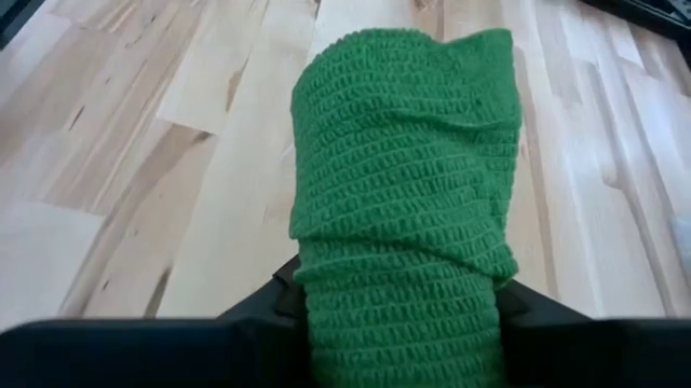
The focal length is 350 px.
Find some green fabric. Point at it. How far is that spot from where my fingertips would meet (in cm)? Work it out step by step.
Where the fingertips would meet: pixel (378, 251), depth ≈ 10.9 cm
Green fabric: pixel (406, 106), depth ≈ 6.6 cm
Ahead = object depth − fingertip depth = 6.6 − 10.9 = -4.3 cm
Right of the fingertips ≈ 0.1 cm
Down from the fingertips ≈ -3.5 cm
Straight-line distance = √(ahead² + right² + down²) = √((-4.3)² + 0.1² + (-3.5)²) = 5.5 cm
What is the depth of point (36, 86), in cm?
21.7
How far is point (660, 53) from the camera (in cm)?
50.1
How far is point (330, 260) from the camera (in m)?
0.06
